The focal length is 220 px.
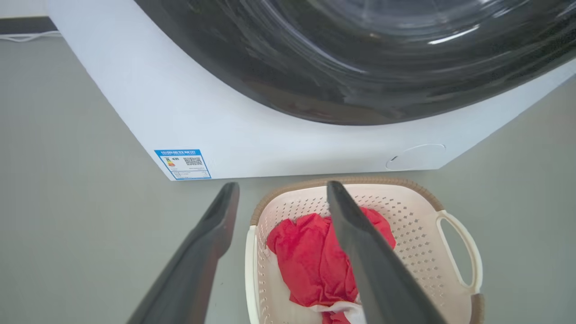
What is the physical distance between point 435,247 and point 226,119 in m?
0.370

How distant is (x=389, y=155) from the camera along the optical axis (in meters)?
0.413

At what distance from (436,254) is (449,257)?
2.0 centimetres

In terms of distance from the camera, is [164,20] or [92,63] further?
[92,63]

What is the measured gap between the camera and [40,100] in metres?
0.528

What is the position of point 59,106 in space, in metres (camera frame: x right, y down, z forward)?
(-0.565, -0.122, 0.524)

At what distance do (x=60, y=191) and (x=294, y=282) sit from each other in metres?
0.498

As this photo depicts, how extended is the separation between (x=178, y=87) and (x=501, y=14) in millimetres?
334

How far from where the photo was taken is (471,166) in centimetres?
55.8

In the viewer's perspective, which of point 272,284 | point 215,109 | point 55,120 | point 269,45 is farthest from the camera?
point 55,120

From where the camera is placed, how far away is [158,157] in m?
0.361

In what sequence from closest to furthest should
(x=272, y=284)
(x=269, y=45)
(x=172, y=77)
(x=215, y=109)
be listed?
1. (x=269, y=45)
2. (x=172, y=77)
3. (x=215, y=109)
4. (x=272, y=284)

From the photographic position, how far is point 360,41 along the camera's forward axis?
0.682 ft

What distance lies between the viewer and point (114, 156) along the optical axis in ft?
1.563

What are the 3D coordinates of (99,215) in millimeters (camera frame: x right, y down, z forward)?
(-363, 117, 416)

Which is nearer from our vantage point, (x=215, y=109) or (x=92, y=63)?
(x=92, y=63)

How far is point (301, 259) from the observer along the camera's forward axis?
0.388m

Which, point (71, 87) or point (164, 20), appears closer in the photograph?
point (164, 20)

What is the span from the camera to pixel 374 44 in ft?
0.697

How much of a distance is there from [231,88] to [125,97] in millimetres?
122

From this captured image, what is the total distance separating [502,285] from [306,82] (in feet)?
1.890

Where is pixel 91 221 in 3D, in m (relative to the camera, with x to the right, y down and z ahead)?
(-0.374, 0.127, 0.408)

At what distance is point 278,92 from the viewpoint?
22.5 centimetres
